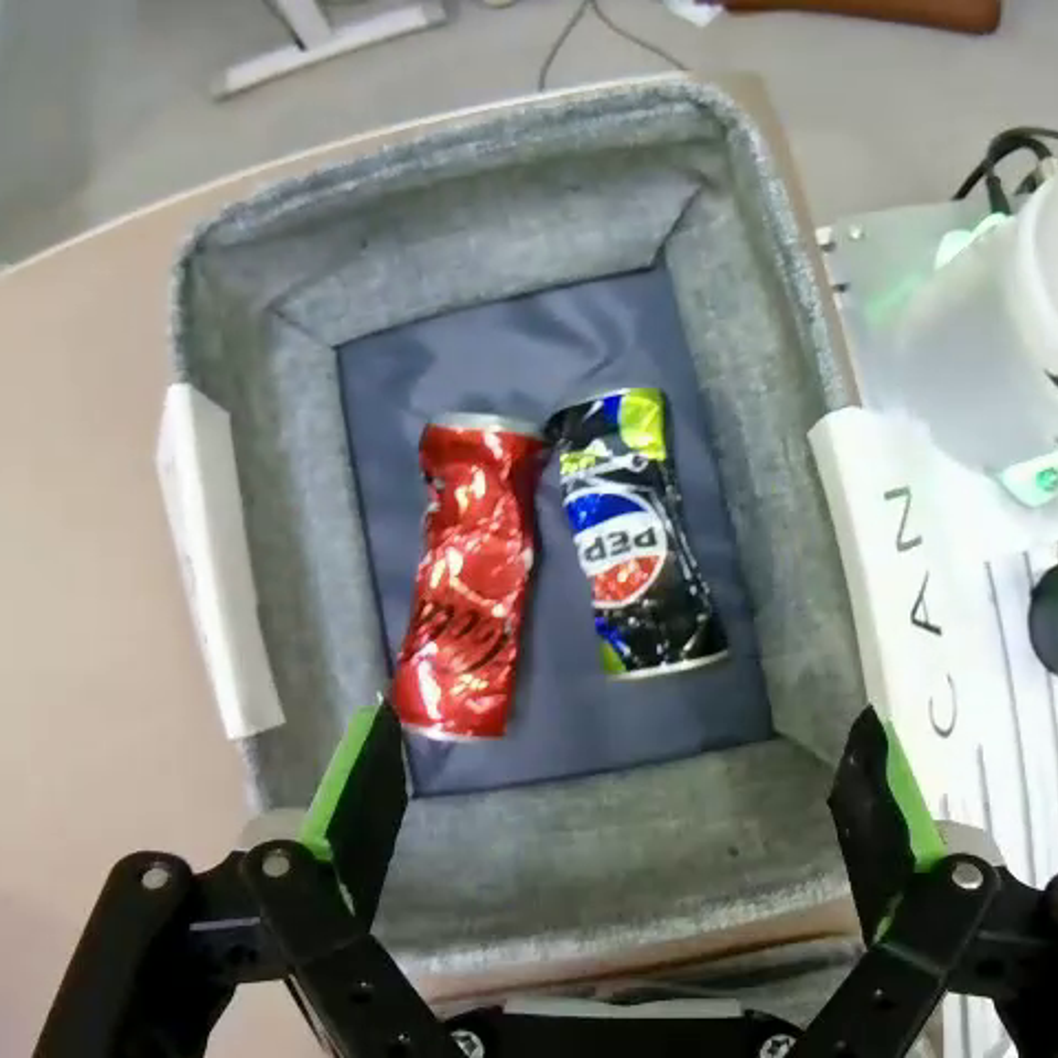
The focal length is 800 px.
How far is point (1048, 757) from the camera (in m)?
0.400
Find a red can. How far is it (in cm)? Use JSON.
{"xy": [468, 578], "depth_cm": 32.7}
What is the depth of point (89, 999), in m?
0.073
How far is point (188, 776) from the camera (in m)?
0.338
